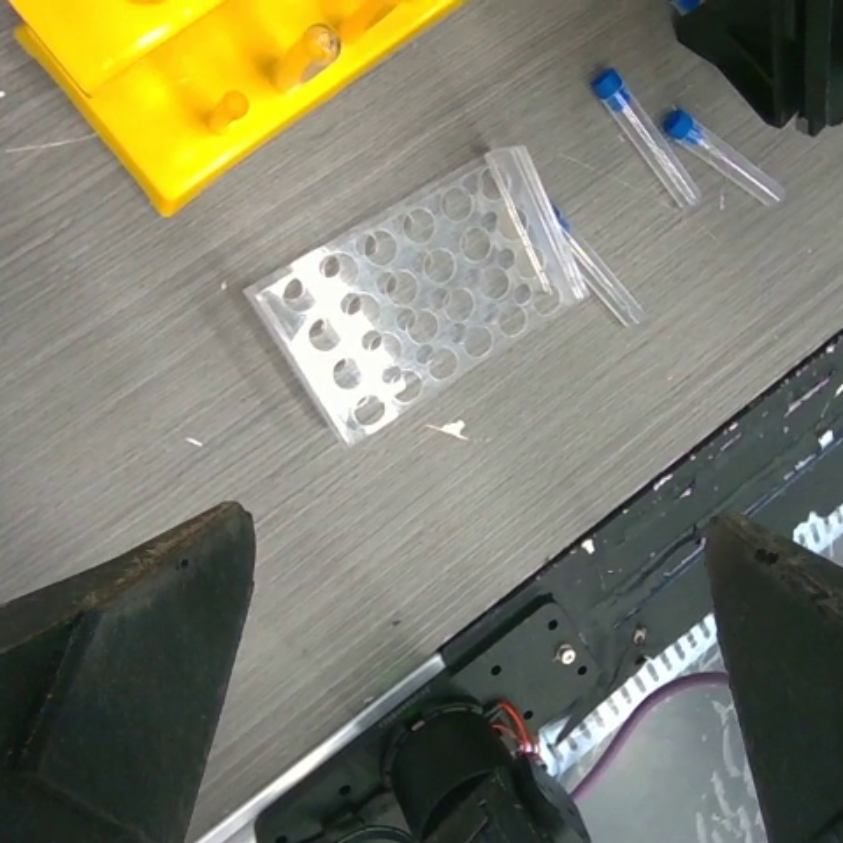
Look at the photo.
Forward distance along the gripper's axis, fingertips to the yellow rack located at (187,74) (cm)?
20 centimeters.
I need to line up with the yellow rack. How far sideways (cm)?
Left: 11 centimeters.
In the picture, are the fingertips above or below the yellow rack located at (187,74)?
Below.
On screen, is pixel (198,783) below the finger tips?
Yes.
